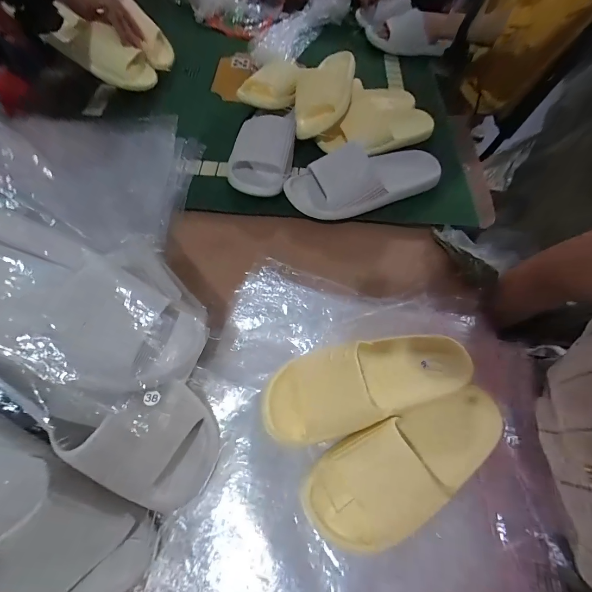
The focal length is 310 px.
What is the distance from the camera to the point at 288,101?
61.8 centimetres

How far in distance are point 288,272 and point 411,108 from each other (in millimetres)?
514

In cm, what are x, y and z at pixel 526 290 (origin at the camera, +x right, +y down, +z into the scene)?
(34.1, -0.8, 45.4)

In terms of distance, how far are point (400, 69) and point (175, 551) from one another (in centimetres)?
119.7

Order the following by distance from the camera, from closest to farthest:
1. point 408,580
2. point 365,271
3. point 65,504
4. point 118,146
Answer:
point 65,504
point 408,580
point 365,271
point 118,146

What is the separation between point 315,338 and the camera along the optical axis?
1.416ft

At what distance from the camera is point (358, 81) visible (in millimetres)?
638

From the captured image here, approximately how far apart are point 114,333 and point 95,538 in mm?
198

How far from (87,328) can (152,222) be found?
0.285 metres

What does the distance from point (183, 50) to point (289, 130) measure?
957mm

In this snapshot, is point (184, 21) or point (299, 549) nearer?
point (299, 549)

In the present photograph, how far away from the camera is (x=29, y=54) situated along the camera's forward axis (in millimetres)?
741

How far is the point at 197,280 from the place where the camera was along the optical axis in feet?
1.619

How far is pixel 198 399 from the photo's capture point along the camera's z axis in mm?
376

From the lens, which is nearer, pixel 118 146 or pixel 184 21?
pixel 118 146

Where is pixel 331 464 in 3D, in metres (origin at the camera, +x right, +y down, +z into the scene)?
(0.039, 0.188, 0.342)

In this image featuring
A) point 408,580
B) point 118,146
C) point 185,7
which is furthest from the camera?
point 185,7

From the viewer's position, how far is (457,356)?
385 mm

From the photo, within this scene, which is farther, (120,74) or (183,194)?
(120,74)

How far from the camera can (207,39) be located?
1.034 meters

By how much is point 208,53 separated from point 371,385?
1.280 metres

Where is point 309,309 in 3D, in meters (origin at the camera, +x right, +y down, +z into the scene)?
(0.020, 0.020, 0.444)

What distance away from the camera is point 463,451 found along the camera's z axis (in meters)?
0.371
